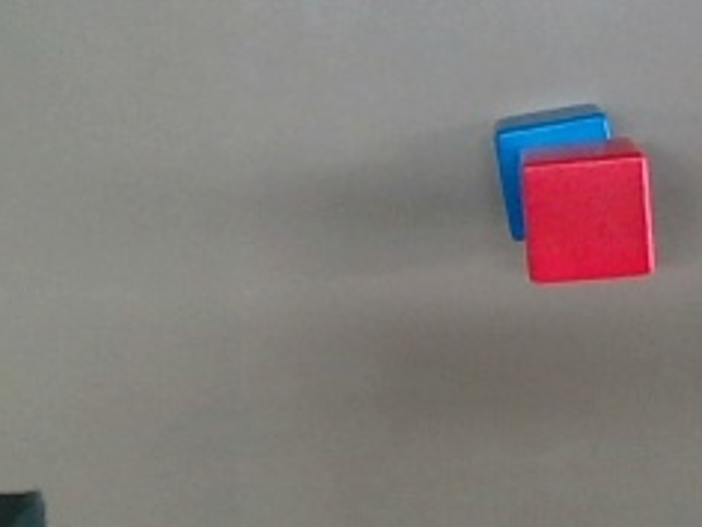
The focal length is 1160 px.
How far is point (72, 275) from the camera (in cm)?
56.1
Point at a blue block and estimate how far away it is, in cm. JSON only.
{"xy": [572, 123], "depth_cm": 50.6}
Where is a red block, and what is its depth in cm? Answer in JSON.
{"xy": [587, 192], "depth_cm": 44.8}
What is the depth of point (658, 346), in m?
0.56
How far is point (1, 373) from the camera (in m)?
0.57
